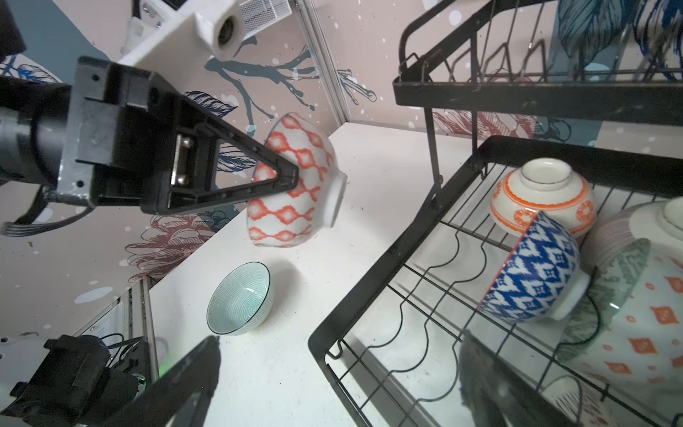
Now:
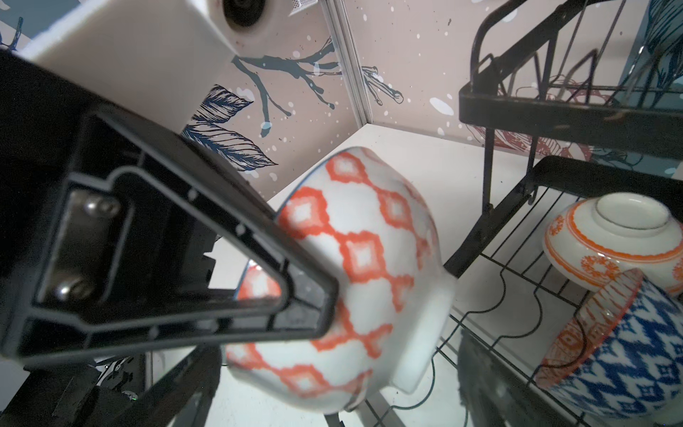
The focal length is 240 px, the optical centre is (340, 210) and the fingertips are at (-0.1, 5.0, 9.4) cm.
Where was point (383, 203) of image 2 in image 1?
[310, 137]
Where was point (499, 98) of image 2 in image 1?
[417, 83]
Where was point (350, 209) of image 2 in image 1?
[296, 140]
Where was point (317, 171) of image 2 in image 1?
[278, 124]
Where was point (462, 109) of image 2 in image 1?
[396, 95]
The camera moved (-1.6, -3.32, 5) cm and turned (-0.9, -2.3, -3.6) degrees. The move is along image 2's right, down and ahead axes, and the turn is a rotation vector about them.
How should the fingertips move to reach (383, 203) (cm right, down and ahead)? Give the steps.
In image 1: (310, 137)
Lens distortion: small, but non-square pixels can throw off triangulation
Estimated depth: about 8.0 cm
Right of the camera = (x - centre x) * depth / focal length = (383 - 340) * 8.0 / 240 = 1.4 cm
Down from the camera = (y - centre y) * depth / focal length = (203 - 210) * 8.0 / 240 = -0.2 cm
From the fingertips = (right, down, depth) - fingertips = (1.4, -0.2, 8.0) - (-0.1, 5.0, 9.4) = (1.5, -5.2, -1.4) cm
Would closing now pinch that exact spot? no
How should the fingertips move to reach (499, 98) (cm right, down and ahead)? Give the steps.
In image 1: (417, 83)
Lens distortion: small
Without the rotation = (417, 83) rotated by (0.9, 2.3, 3.6) degrees = (437, 82)
Shift in x = 437 - 499 = -62 px
Pixels from centre = 437 - 340 = 97 px
Depth = (focal length * move right - pixels from centre * move ahead) / shift = (240 * (-1.6) - 97 * 5) / (-62) = (-384 - 485) / (-62) = -869 / (-62) = 14.0 cm
Right of the camera: about 9.3 cm
Down from the camera: about -6.1 cm
From the fingertips = (right, down, depth) - fingertips = (9.3, -6.1, 14.0) - (-0.1, 5.0, 9.4) = (9.4, -11.1, 4.6) cm
Would closing now pinch that exact spot? no
